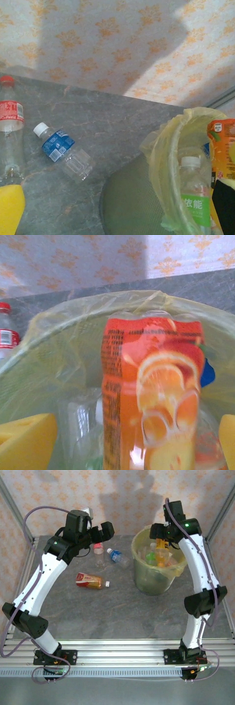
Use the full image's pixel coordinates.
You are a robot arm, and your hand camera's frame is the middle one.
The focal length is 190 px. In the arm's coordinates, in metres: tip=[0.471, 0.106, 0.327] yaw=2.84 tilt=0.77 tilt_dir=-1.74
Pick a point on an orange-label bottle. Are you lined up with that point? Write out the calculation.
Orange-label bottle: at (150, 397)
Going straight down, the gripper lands at: (138, 422)
Offset right in the picture ≈ 0.007 m
Offset up in the picture ≈ 0.012 m
Picture right, in the arm's axes = (cos(yaw), sin(yaw)) = (cos(2.84), sin(2.84)) = (-0.955, 0.297)
Picture up, in the arm's axes = (-sin(yaw), cos(yaw)) = (-0.297, -0.955)
Move = offset right · picture right + offset up · picture up = 0.007 · (-0.955, 0.297) + 0.012 · (-0.297, -0.955) = (-0.010, -0.009) m
Target = tip + move = (0.471, 0.106) + (-0.010, -0.009) = (0.461, 0.097) m
Length of the move = √((-0.010)² + (-0.009)²) = 0.013 m
Lined up (within 0.02 m)? 0.013 < 0.02, so yes
